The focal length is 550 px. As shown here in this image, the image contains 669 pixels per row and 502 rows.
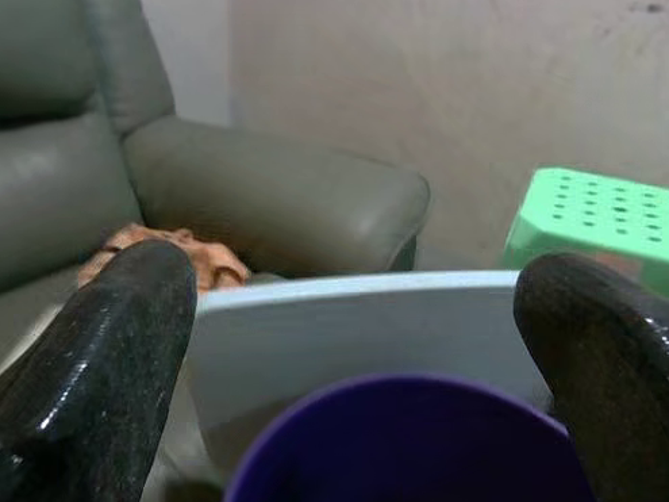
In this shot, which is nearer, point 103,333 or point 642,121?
point 103,333

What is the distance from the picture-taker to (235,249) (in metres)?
0.89

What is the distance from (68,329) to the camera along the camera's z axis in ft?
0.22

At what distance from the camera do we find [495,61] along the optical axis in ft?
3.39

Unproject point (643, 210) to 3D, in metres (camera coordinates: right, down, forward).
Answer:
(0.443, -0.059, 0.791)

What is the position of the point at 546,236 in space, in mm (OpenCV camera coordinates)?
(280, -20, 732)

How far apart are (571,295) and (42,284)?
91.3 cm

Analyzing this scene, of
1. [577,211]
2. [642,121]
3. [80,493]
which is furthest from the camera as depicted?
[642,121]

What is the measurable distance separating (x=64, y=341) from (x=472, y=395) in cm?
43.3

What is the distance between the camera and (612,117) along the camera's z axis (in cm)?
94.0

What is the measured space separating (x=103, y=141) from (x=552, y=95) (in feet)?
2.66

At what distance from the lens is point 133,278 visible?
0.264 ft

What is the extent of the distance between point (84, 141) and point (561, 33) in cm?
84.8

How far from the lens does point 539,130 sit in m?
1.02

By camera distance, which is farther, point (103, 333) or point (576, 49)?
point (576, 49)

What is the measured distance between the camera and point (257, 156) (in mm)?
925

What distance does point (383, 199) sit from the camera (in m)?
0.84

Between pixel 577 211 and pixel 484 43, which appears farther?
pixel 484 43

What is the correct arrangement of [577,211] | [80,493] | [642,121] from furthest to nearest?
[642,121], [577,211], [80,493]

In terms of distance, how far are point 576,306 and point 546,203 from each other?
76.1cm

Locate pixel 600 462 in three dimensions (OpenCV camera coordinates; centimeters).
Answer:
(3.7, 2.9, 7.9)

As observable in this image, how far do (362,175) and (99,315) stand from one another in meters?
0.83

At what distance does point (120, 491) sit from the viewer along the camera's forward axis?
0.230 ft
